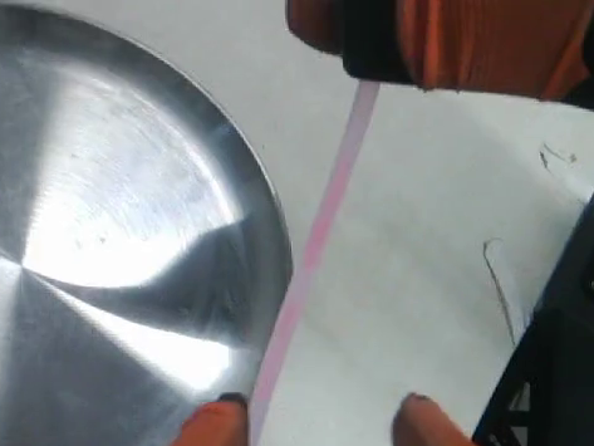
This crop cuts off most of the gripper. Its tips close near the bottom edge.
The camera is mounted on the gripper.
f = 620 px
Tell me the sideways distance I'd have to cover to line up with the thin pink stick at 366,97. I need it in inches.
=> I'd say 1.1 in right.
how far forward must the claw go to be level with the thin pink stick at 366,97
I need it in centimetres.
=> About 31.2 cm, forward only.
